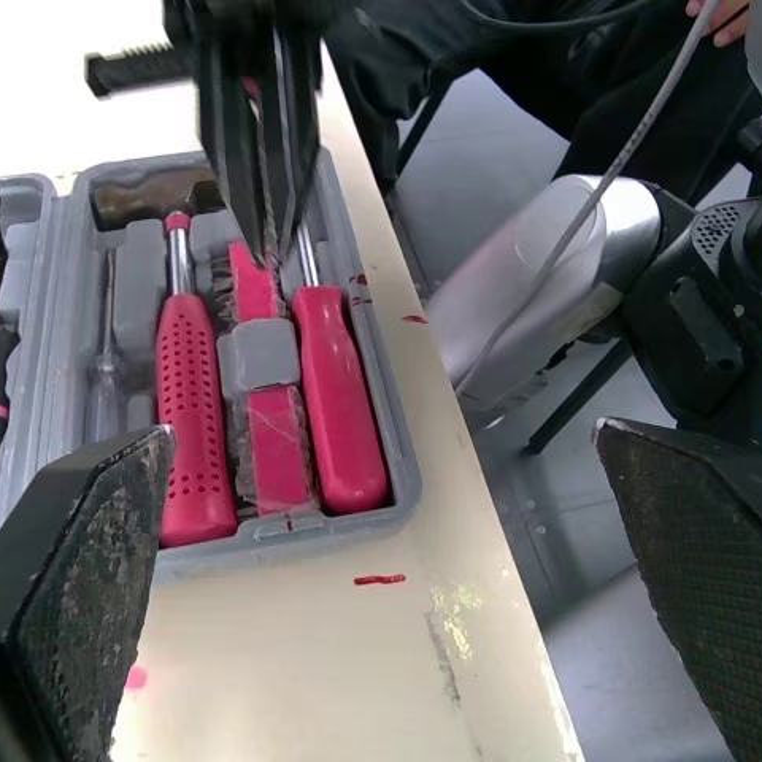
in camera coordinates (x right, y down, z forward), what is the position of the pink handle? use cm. (0.5, 1.8, 19.7)
